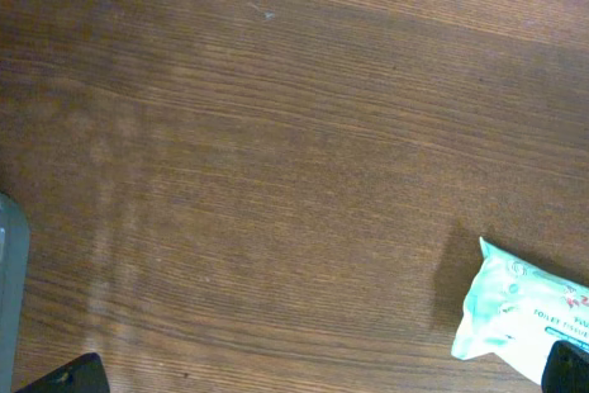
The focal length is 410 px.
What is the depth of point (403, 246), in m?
0.300
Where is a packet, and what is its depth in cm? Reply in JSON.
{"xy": [531, 309], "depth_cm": 26.5}
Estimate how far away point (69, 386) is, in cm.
7.5
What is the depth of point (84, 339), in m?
0.279
